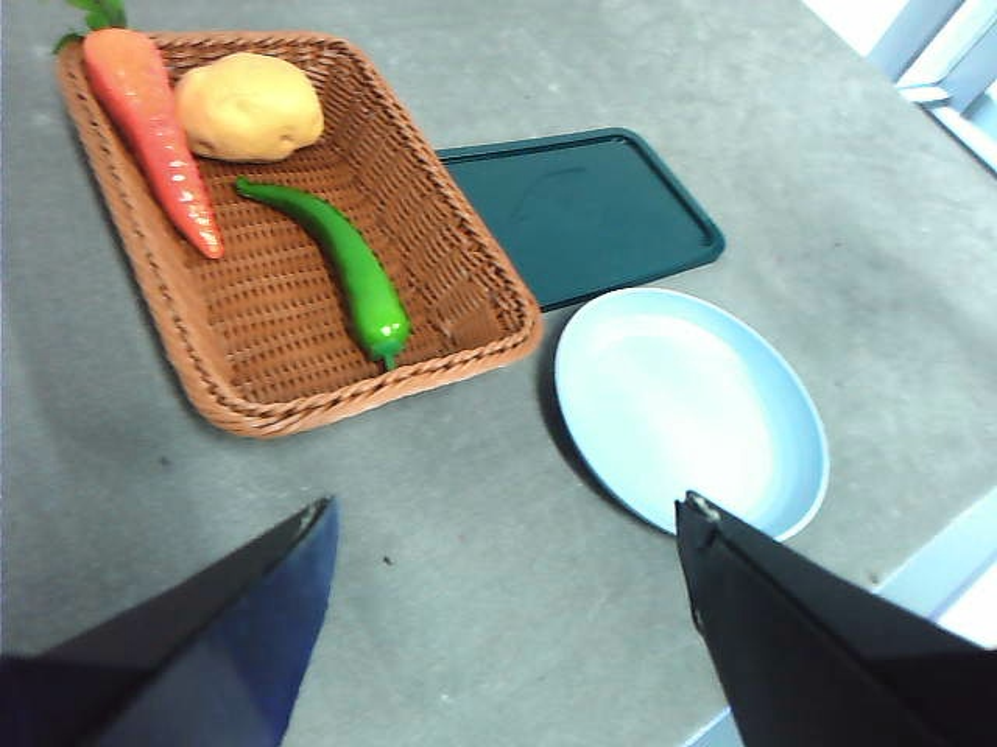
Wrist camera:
The real-world width of the potato is close to 0.085 meters.
Relative to the camera, the green pepper sits at a depth of 0.418 meters.
Between the potato near (246,106) and the brown wicker basket near (469,265), the distance is 0.164 meters.
From the viewpoint of this photo, the carrot is 0.399 meters away.
The camera is separated from the potato by 0.429 meters.
